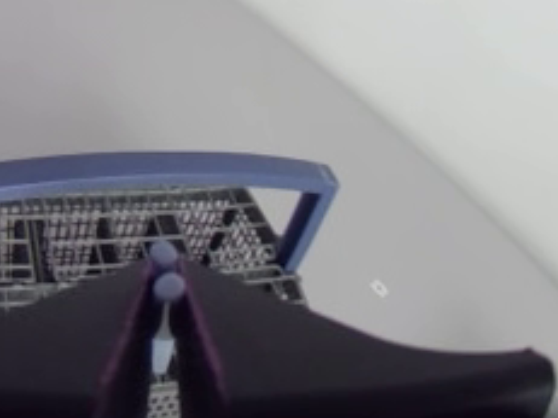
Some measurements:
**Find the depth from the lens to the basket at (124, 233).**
~0.338 m

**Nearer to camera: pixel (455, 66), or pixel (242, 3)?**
Pixel (455, 66)

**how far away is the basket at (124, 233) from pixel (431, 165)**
~0.546 m

